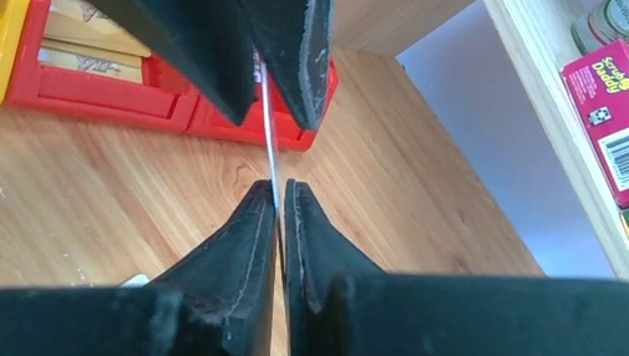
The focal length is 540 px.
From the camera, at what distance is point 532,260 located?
0.72 metres

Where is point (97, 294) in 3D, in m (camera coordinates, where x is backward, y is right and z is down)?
(-0.034, -0.014, 0.007)

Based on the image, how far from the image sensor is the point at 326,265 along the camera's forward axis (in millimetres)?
88

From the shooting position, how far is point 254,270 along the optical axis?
0.288 feet

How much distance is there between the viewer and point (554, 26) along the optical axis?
0.43 meters

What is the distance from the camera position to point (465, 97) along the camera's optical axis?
0.71 metres

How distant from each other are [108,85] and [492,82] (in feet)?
1.66

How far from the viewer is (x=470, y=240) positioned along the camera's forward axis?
25.03 inches

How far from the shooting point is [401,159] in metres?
0.61

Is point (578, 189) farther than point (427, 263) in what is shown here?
No

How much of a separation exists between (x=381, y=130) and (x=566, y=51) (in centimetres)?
22.3

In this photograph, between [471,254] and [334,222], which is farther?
[471,254]

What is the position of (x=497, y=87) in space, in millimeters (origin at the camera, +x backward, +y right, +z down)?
(-684, 230, -115)

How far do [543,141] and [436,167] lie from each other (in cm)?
14.5

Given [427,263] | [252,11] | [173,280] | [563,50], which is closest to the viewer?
[173,280]

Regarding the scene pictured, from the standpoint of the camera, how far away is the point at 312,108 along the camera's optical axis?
0.15 m

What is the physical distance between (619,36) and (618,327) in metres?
0.46

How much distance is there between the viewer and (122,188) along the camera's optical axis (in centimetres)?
35.7

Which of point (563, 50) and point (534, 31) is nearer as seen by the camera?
point (534, 31)

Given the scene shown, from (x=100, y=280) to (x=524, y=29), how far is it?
0.33 m

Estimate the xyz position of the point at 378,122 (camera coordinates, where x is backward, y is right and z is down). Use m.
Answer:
(-0.603, 0.070, -0.063)

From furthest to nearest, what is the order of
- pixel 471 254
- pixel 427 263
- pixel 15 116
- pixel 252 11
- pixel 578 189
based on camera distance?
pixel 471 254
pixel 427 263
pixel 578 189
pixel 15 116
pixel 252 11

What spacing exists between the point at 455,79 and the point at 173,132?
0.45 meters
